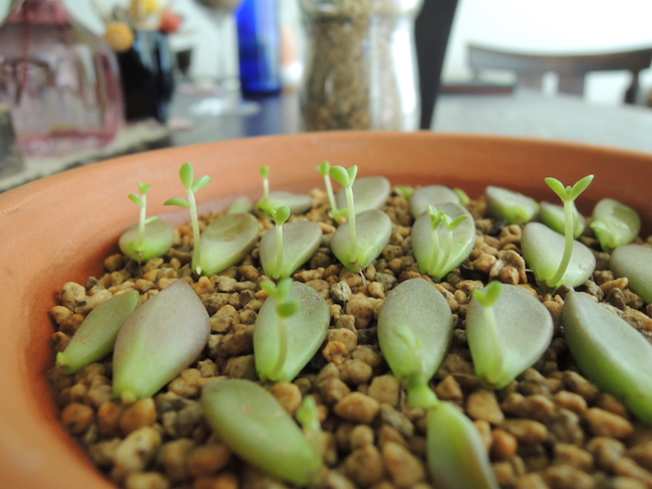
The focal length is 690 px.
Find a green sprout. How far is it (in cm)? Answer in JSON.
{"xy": [568, 220], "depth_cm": 10.2}
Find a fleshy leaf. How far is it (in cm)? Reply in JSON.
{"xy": [415, 336], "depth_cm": 9.1}
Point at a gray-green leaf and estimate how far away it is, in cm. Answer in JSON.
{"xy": [260, 430], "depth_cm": 7.8}
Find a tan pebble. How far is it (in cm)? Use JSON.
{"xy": [608, 424], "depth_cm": 8.1}
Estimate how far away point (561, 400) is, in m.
0.083
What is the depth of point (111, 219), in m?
0.128
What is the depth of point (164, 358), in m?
0.089
